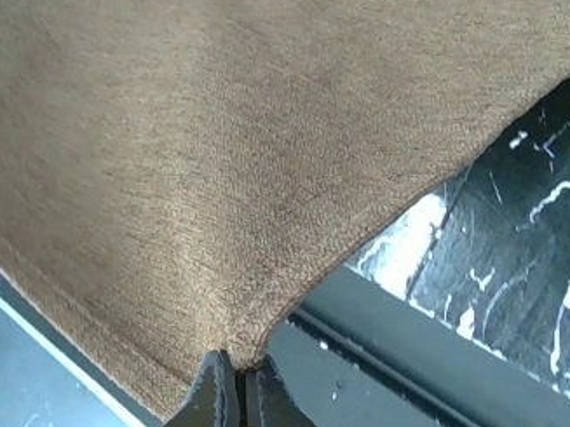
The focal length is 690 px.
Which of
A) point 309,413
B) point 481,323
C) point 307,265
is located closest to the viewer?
point 307,265

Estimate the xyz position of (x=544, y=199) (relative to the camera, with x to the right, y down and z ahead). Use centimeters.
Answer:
(11.3, -0.6, 30.5)

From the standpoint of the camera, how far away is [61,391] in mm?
480

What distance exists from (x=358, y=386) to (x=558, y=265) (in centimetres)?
11.7

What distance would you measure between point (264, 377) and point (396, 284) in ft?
0.76

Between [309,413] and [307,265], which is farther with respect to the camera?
[309,413]

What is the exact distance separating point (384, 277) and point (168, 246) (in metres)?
0.19

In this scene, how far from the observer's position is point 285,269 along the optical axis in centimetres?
16.6

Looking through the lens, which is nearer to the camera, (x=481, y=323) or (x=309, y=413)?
(x=481, y=323)

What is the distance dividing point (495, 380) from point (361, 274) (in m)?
0.08

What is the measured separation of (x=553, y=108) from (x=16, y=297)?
39.3 centimetres

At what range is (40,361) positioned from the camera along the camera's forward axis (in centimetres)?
49.4

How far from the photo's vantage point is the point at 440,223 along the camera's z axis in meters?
0.33

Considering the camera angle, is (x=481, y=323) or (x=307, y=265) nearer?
(x=307, y=265)

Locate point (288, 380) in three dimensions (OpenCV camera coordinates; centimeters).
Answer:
(0.2, 9.3, 37.4)

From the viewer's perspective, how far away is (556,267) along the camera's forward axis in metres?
0.30

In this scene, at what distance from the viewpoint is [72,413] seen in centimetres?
47.4

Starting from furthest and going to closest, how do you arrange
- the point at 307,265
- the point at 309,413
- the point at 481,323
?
the point at 309,413
the point at 481,323
the point at 307,265

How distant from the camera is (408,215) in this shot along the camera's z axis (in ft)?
1.11

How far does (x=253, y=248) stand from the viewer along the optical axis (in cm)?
16.8

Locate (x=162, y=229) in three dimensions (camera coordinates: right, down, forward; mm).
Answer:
(-32, 4, 176)

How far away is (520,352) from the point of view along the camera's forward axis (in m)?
0.31

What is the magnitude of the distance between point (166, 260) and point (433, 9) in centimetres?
13.8
